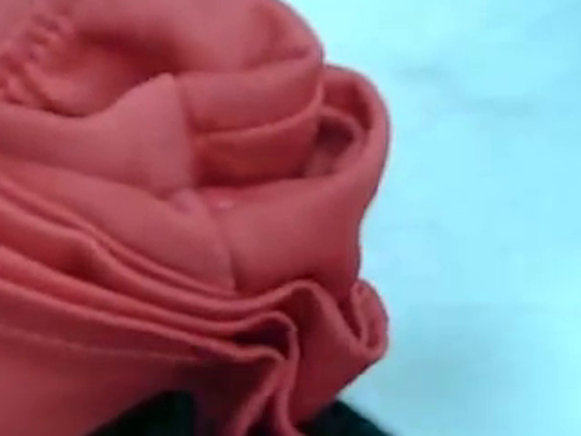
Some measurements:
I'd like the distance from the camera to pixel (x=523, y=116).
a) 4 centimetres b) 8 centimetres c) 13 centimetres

c

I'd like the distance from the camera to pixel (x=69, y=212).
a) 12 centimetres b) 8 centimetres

a

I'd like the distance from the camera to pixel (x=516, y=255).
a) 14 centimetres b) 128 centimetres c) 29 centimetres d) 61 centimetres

a

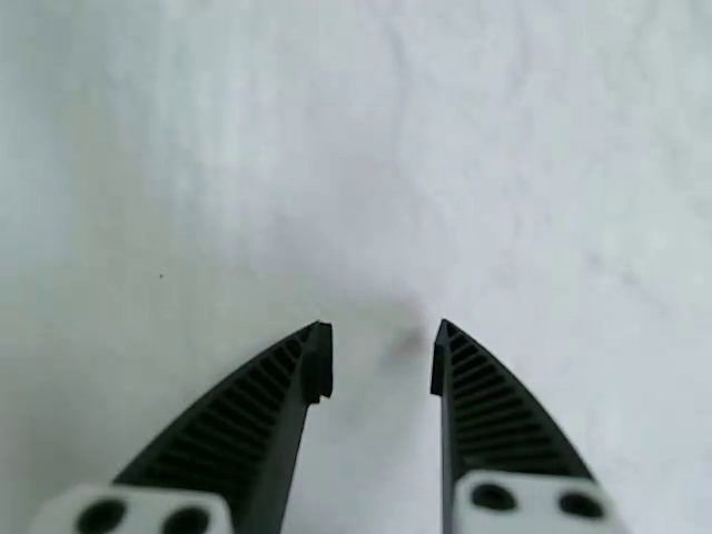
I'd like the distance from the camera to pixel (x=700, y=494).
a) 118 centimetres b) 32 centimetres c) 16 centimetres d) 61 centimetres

c

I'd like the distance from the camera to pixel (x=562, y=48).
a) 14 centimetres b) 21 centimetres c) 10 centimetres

a

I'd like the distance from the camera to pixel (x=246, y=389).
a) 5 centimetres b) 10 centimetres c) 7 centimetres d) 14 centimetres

b

